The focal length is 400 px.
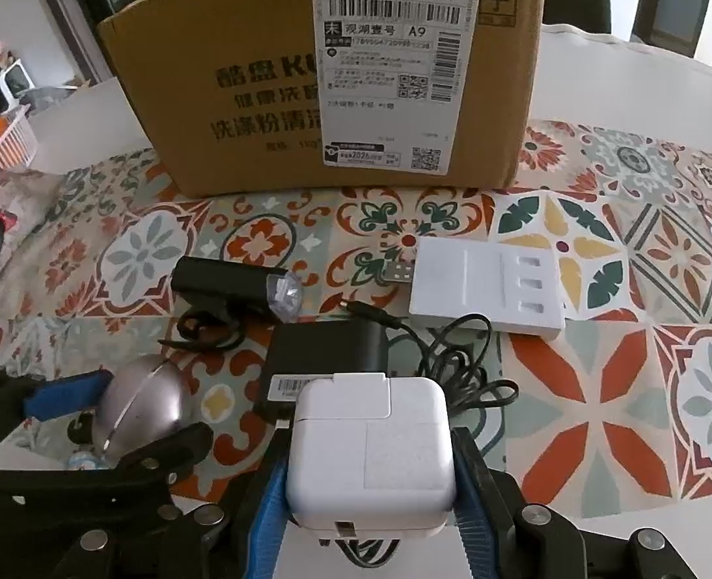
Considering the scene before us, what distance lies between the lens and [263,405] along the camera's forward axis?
0.16m

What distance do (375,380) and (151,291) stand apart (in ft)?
0.62

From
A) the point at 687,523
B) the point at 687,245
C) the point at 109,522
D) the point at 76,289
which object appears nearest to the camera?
the point at 109,522

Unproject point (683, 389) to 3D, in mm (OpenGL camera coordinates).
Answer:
(174, -47, -156)

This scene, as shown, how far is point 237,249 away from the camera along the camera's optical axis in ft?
0.81

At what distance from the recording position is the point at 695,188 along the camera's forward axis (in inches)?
9.25

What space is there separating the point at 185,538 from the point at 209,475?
0.12 meters

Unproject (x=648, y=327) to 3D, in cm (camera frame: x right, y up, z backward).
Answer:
(16.2, -1.6, -17.9)

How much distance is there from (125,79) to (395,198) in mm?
188

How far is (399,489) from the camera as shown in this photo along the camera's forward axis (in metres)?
0.09

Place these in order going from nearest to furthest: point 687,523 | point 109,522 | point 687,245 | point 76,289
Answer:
1. point 109,522
2. point 687,523
3. point 687,245
4. point 76,289

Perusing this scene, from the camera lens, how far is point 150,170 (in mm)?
324

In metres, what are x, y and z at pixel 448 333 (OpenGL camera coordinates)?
(0.046, -0.021, -0.194)

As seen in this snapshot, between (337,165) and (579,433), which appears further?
(337,165)

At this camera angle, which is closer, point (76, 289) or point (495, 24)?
point (495, 24)

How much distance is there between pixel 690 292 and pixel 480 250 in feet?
0.48

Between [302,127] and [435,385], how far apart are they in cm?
17.0

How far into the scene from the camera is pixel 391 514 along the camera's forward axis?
0.09m

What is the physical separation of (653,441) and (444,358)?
116 mm

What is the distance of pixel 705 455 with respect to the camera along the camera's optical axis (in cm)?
13.4

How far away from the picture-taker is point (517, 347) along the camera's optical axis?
185 millimetres

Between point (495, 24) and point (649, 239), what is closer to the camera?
point (495, 24)

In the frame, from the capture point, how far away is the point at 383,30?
0.16 meters
